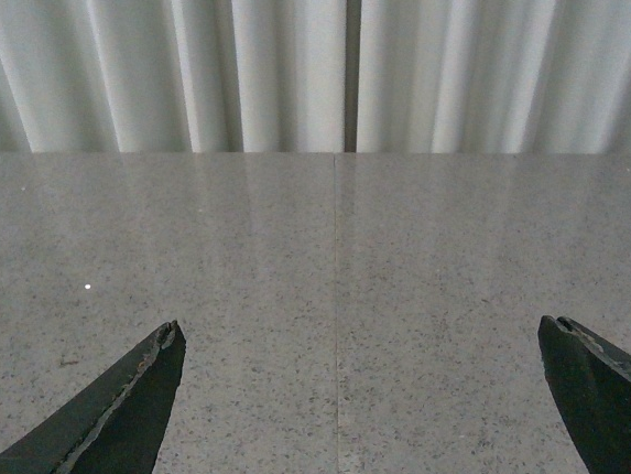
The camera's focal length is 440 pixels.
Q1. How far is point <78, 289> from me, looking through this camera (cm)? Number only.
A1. 38.2

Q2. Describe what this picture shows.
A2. An empty grey speckled surface with a pale, vertically pleated curtain-like backdrop behind it, and two dark gripper fingers at the lower left and right edges.

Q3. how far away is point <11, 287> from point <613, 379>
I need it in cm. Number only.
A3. 44.5

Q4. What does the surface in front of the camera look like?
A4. It is a flat grey speckled surface, like stone, with a thin seam running down the middle.

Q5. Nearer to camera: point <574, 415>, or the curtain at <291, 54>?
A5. point <574, 415>

